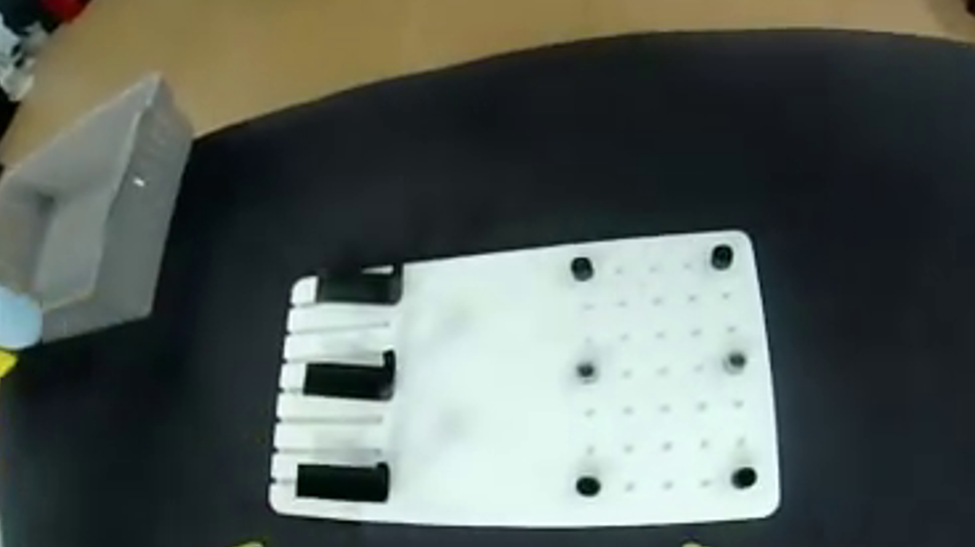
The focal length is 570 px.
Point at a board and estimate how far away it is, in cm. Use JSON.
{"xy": [506, 402], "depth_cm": 30.9}
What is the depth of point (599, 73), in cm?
36.4
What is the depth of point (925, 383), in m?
0.25
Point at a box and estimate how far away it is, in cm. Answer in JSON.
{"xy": [91, 203], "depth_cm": 52.1}
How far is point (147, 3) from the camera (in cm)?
225.4
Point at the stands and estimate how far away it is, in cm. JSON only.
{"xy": [341, 378], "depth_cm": 31.8}
